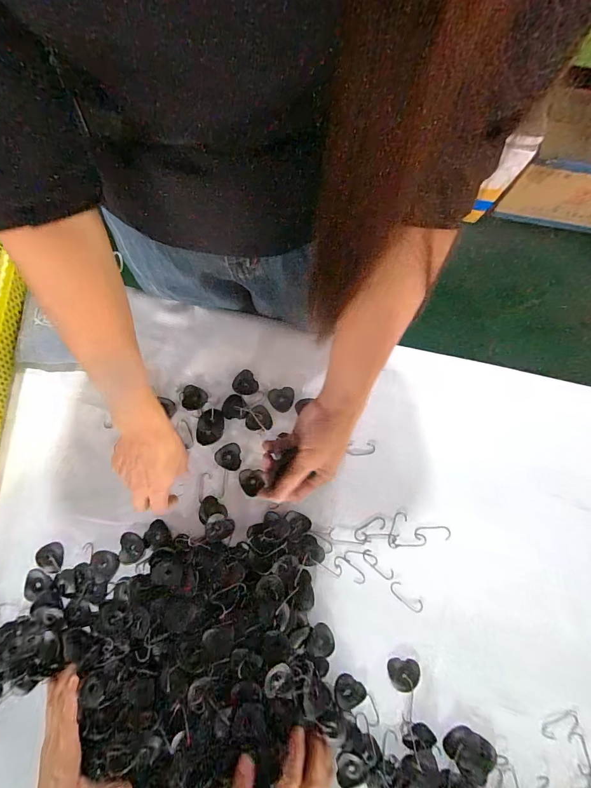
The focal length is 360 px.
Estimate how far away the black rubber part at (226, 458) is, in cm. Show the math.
Opposite edges: (229, 443), (229, 471)
Physical size ≈ 3.8 cm
Size in pixels = 471 − 443 = 28 px
Depth = focal length × physical size ÷ size in pixels = 360 × 3.8 ÷ 28 = 48.9 cm
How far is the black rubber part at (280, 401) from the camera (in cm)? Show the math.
Opposite edges: (266, 397), (294, 397)
Physical size ≈ 3.9 cm
Size in pixels = 294 − 266 = 28 px
Depth = focal length × physical size ÷ size in pixels = 360 × 3.9 ÷ 28 = 50.1 cm
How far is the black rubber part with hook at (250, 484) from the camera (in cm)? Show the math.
Opposite edges: (251, 469), (251, 497)
Physical size ≈ 3.7 cm
Size in pixels = 497 − 469 = 28 px
Depth = focal length × physical size ÷ size in pixels = 360 × 3.7 ÷ 28 = 47.6 cm
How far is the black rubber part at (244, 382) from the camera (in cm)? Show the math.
Opposite edges: (231, 385), (259, 385)
Physical size ≈ 3.8 cm
Size in pixels = 259 − 231 = 28 px
Depth = focal length × physical size ÷ size in pixels = 360 × 3.8 ÷ 28 = 48.9 cm
